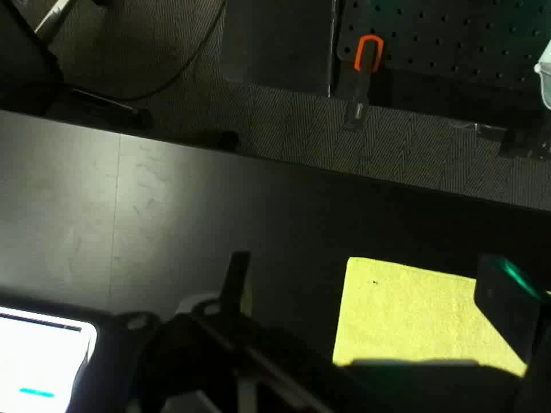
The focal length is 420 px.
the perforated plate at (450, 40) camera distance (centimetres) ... 48.6
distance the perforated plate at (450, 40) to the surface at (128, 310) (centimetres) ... 65.1
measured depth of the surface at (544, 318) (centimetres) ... 11.8
